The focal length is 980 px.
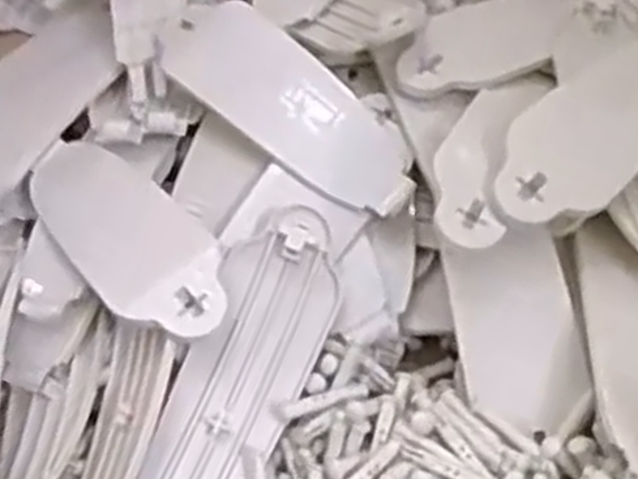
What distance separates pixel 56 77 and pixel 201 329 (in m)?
0.21

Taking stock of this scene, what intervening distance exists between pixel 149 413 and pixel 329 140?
0.15 meters

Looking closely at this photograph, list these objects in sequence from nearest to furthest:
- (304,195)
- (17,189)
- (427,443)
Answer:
(427,443), (304,195), (17,189)

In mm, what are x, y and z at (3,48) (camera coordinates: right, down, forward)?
(-189, -114, 606)

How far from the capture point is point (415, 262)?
1.455 ft

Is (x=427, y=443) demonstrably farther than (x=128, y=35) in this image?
No

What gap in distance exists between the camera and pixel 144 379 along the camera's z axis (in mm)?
416

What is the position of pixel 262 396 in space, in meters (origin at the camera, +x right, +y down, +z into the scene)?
(-0.024, 0.066, 0.412)

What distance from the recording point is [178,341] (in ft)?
1.33

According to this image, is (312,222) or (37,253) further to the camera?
(37,253)

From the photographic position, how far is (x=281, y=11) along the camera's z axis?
517mm

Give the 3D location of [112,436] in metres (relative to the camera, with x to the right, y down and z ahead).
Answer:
(-0.086, 0.082, 0.409)

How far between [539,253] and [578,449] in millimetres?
94

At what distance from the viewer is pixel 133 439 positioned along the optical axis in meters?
0.40

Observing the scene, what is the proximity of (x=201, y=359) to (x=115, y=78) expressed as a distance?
0.19 m

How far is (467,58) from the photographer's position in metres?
0.47

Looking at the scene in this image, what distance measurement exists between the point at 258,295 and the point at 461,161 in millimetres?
104

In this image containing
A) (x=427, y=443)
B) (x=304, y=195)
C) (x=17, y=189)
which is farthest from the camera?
(x=17, y=189)

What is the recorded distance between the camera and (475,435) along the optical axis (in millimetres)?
388

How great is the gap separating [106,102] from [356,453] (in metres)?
0.24

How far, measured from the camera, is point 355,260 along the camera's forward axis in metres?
0.43

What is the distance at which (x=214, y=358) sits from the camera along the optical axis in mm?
415

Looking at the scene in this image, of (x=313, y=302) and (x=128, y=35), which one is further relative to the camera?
(x=128, y=35)
